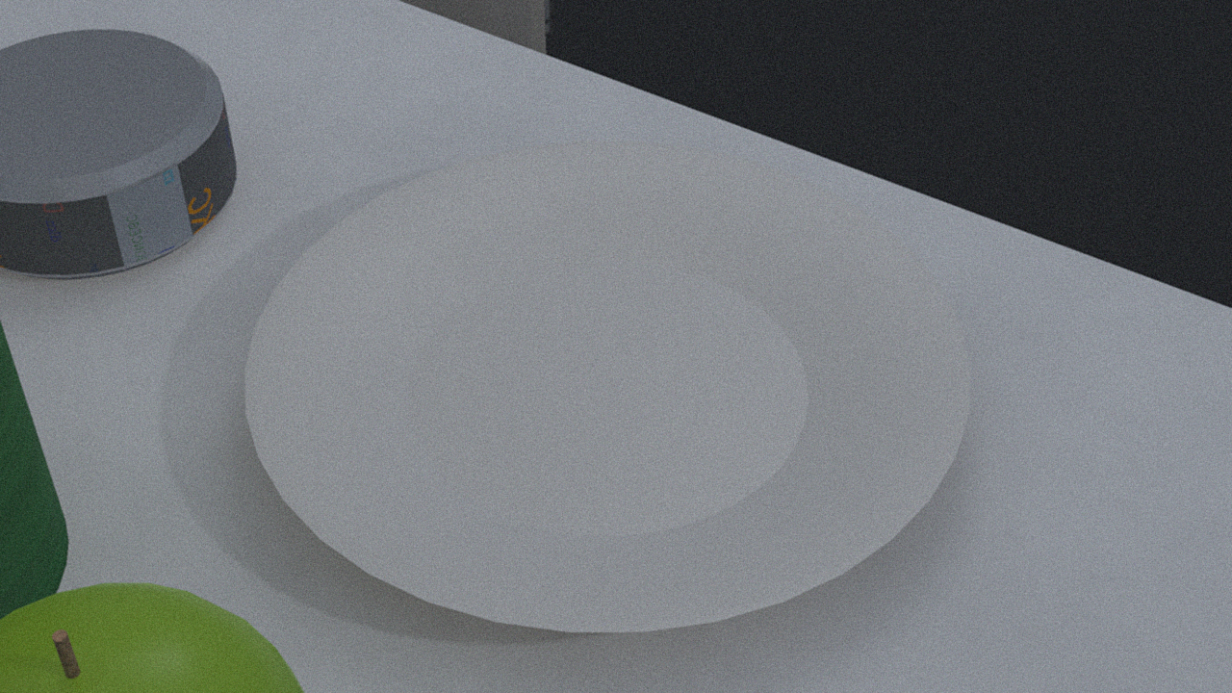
Is the spot at (72, 673) located more distant from the camera compared to the spot at (1180, 455)?
A: Yes B: No
Answer: B
Could you estimate how far the spot at (138, 381) is from the camera?
A: 44.9 centimetres B: 30.5 centimetres C: 14.0 centimetres D: 20.7 centimetres
Answer: A
Estimate how far from the lens the plate located at (607, 386) is.
A: 44.1 centimetres B: 105.1 centimetres C: 162.3 centimetres D: 68.1 centimetres
Answer: A
Camera distance of the spot at (660, 176)?
A: 49.2 centimetres B: 31.5 centimetres
Answer: A
How far is the spot at (856, 387) from where the picture was taken?
A: 91.2 centimetres B: 9.7 centimetres C: 20.5 centimetres D: 43.3 centimetres
Answer: D
How far back from the lens is the spot at (513, 388)?
A: 79.5 centimetres B: 44.0 centimetres
Answer: B
